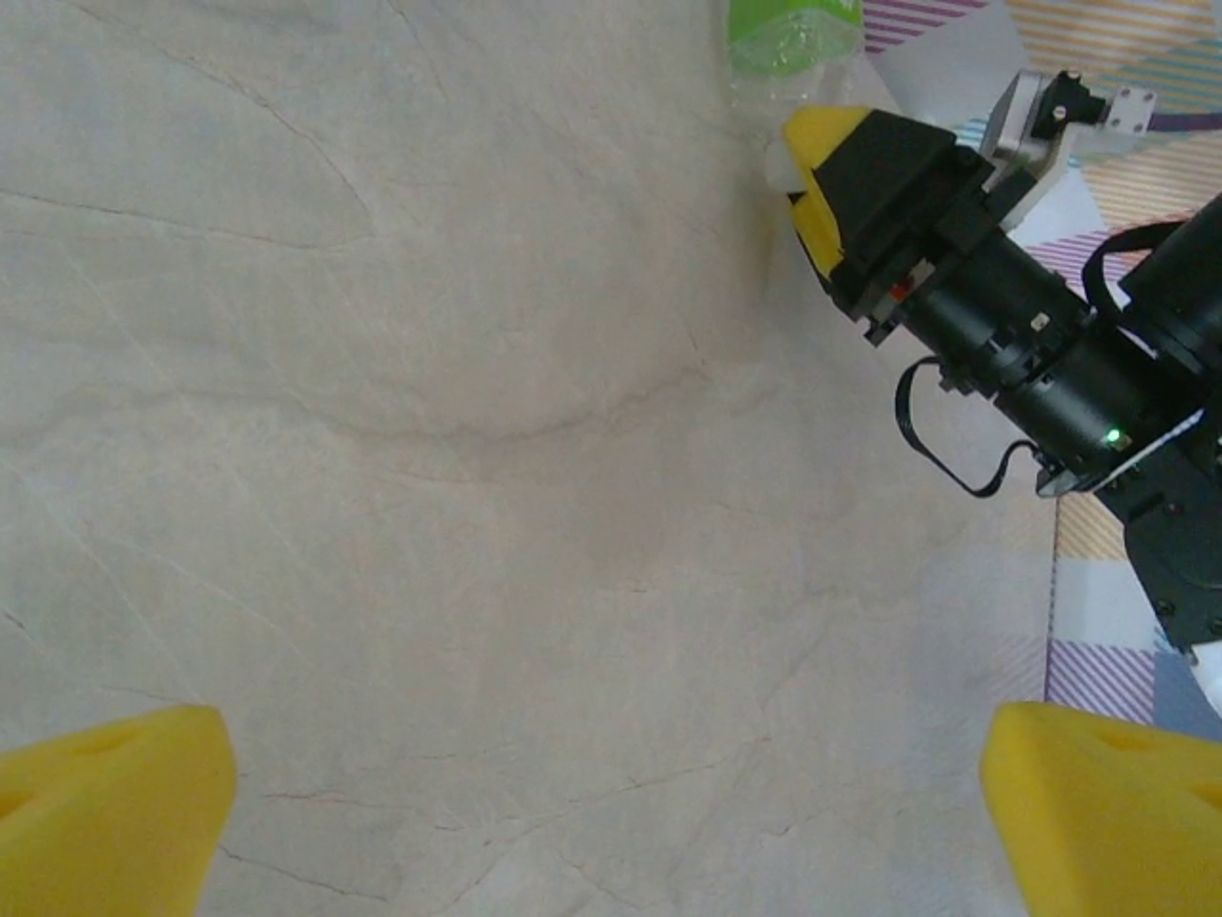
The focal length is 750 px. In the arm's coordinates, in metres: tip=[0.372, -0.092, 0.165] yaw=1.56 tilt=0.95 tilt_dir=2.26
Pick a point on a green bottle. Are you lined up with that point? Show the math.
Green bottle: pixel (791, 27)
Spot straight below the gripper: (195, 637)
Offset right in the picture: about 0.224 m
Offset up in the picture: about 0.255 m
Picture right, in the arm's axes = (cos(yaw), sin(yaw)) = (cos(1.56), sin(1.56)) = (0.011, 1.000)
Picture up, in the arm's axes = (-sin(yaw), cos(yaw)) = (-1.000, 0.011)
Move = offset right * picture right + offset up * picture up = 0.224 * (0.011, 1.000) + 0.255 * (-1.000, 0.011) = (-0.253, 0.227) m
Target = tip + move = (0.372, -0.092) + (-0.253, 0.227) = (0.119, 0.135) m
Length of the move = sqrt((-0.253)^2 + 0.227^2) = 0.340 m
Lined up (within 0.02 m)? 0.340 >= 0.02, so no
